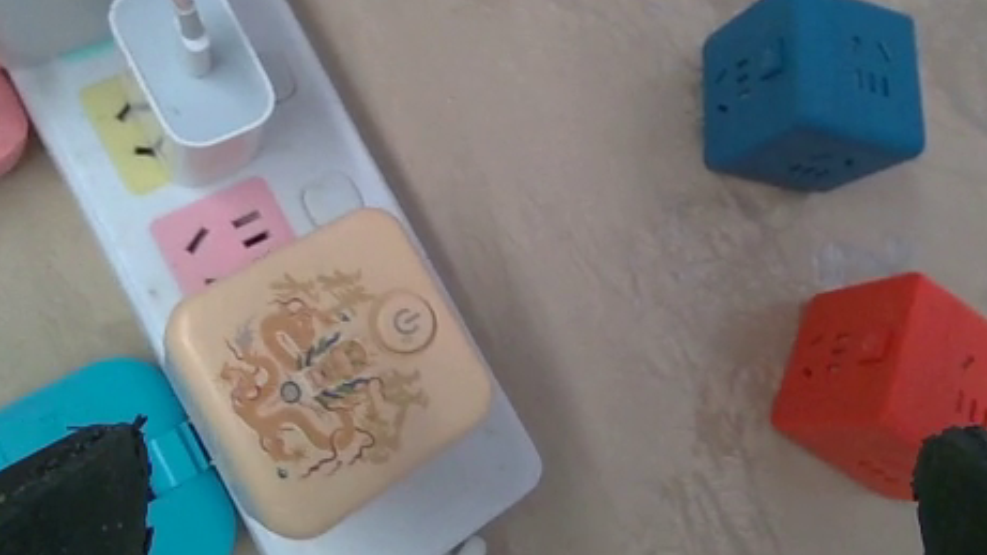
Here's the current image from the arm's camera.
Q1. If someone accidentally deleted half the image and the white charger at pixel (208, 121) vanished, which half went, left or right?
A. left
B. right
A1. A. left

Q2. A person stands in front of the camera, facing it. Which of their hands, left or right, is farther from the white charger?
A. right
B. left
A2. B. left

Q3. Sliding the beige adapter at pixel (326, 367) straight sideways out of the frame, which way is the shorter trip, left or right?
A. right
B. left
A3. B. left

